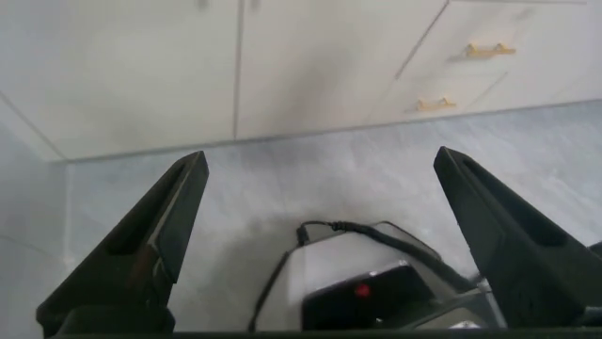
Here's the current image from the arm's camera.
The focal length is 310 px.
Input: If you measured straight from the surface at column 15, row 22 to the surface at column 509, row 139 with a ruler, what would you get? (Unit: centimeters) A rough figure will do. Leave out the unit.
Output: 150
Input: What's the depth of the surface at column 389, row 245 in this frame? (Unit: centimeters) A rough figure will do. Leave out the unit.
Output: 67
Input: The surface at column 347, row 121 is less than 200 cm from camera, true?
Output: yes
